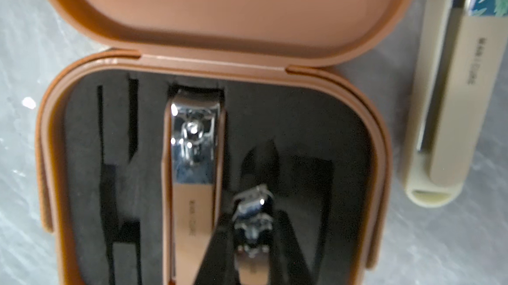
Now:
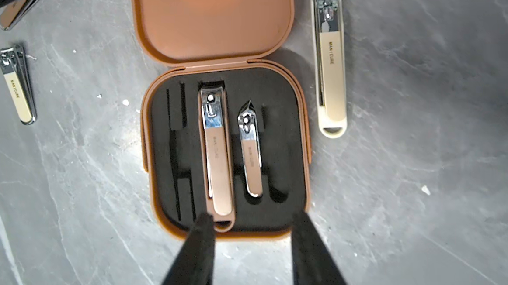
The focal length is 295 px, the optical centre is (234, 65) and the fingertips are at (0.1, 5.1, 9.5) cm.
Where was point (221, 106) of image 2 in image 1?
[213, 141]
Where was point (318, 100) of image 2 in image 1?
[418, 141]
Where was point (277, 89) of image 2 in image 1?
[336, 130]
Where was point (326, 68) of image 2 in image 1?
[456, 90]
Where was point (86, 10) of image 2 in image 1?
out of view
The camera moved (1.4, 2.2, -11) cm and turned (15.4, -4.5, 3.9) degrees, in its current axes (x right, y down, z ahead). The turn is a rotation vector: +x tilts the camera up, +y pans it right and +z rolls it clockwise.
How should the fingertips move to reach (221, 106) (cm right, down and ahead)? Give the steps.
Same point in image 1: (213, 141)
Lens distortion: small
With the camera's turn undone = (213, 141) rotated by (-15.4, 4.5, -3.9) degrees = (244, 235)
Parallax in y = 235 - 106 = 129 px
Pixels from centre = 235 - 65 = 170 px
Depth = (focal length * move down - pixels from centre * move ahead) / parallax = (295 * 2.2 - 170 * (-11)) / 129 = (649 - (-1870)) / 129 = 2519 / 129 = 19.5 cm
Right of the camera ~ -0.9 cm
Down from the camera ~ 2.5 cm
From the fingertips = (right, down, depth) - fingertips = (-0.9, 2.5, 19.5) - (0.1, 5.1, 9.5) = (-1.0, -2.6, 10.0) cm
Between the fingers? no
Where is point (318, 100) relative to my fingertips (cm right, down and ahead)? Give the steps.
Same point in image 1: (418, 141)
Lens distortion: small
With the camera's turn undone = (418, 141) rotated by (-15.4, 4.5, -3.9) degrees = (485, 225)
Parallax in x = 485 - 318 = 167 px
Pixels from centre = 485 - 234 = 251 px
Depth = (focal length * move right - pixels from centre * move ahead) / parallax = (295 * 1.4 - 251 * (-11)) / 167 = (413 - (-2761)) / 167 = 3174 / 167 = 19.0 cm
Right of the camera ~ 5.4 cm
Down from the camera ~ 2.1 cm
From the fingertips = (right, down, depth) - fingertips = (5.4, 2.1, 19.0) - (0.1, 5.1, 9.5) = (5.3, -3.0, 9.5) cm
Between the fingers? no
